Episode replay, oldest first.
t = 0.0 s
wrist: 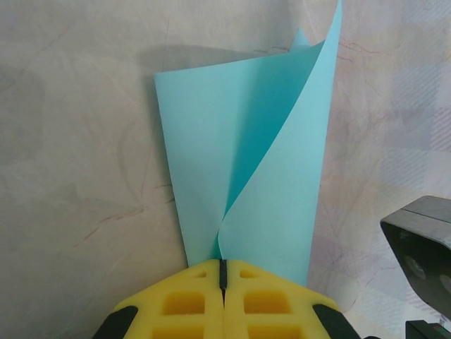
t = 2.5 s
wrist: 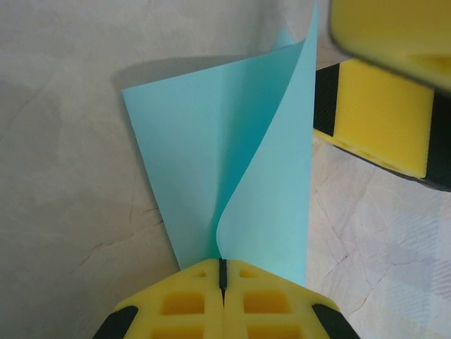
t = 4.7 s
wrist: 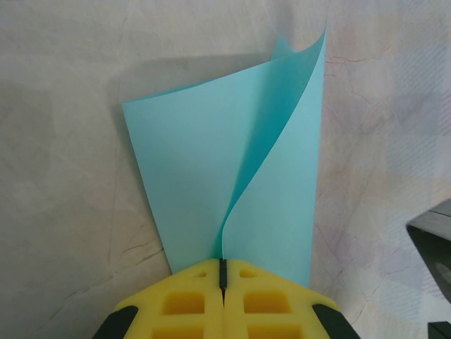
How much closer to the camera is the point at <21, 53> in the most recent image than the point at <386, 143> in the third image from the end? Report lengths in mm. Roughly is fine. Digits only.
136
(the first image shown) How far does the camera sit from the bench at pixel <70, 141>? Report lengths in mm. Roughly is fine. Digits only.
59
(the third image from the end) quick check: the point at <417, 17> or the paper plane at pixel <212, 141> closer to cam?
paper plane at pixel <212, 141>
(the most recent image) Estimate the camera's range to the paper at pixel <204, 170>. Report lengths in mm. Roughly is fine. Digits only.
82
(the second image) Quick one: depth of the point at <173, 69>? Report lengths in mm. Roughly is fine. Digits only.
81
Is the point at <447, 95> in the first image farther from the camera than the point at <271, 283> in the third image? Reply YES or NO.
YES
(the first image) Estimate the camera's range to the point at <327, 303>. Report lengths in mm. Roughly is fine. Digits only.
62
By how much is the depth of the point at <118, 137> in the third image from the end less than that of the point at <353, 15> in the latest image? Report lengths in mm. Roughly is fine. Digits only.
73
